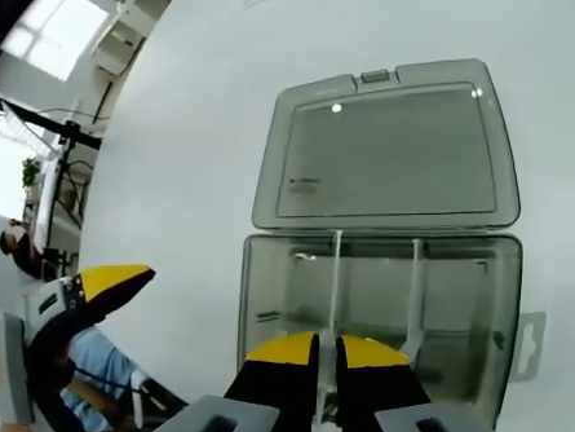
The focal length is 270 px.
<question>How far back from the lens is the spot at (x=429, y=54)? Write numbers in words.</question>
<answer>eighteen centimetres</answer>
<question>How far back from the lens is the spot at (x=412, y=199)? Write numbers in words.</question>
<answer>fourteen centimetres</answer>
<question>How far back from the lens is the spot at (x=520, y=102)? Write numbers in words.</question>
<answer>thirteen centimetres</answer>
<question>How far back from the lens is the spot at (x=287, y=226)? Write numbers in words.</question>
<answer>eighteen centimetres</answer>
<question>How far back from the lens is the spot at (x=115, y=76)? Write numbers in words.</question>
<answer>three hundred sixty-seven centimetres</answer>
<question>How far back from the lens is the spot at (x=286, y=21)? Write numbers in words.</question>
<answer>twenty-eight centimetres</answer>
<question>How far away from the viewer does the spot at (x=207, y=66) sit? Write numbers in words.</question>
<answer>thirty-five centimetres</answer>
